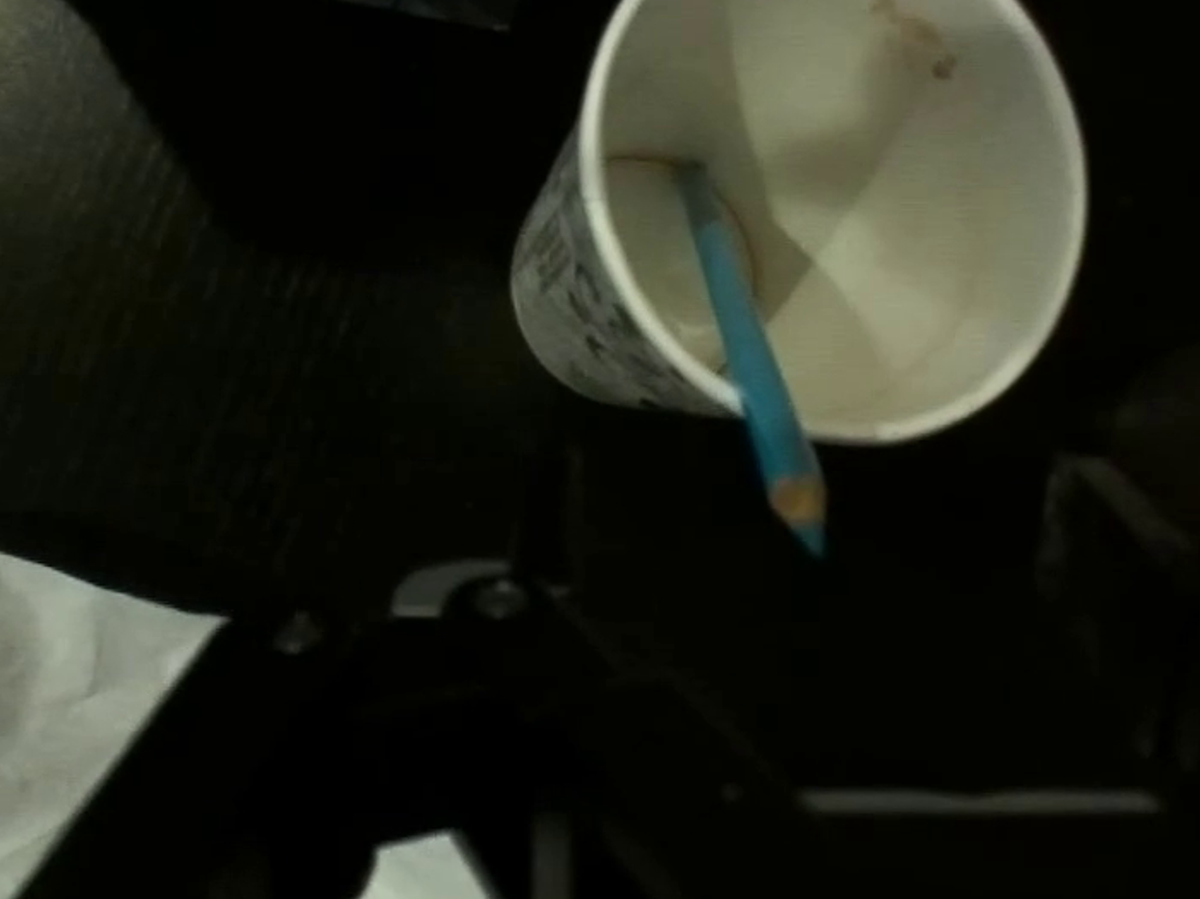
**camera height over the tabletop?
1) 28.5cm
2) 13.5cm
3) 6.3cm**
1) 28.5cm

